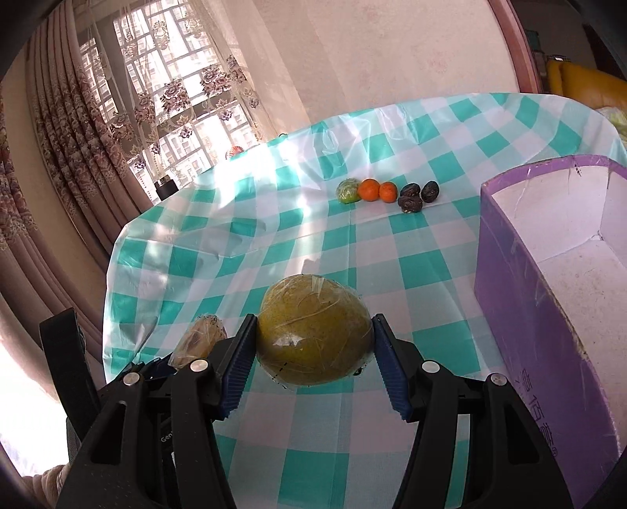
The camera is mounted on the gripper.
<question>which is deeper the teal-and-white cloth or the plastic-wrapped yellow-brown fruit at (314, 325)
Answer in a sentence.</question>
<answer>For the teal-and-white cloth versus the plastic-wrapped yellow-brown fruit at (314, 325), the deeper object is the teal-and-white cloth.</answer>
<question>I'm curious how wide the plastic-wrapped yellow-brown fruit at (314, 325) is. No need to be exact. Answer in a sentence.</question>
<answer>The true width of the plastic-wrapped yellow-brown fruit at (314, 325) is 5 cm.</answer>
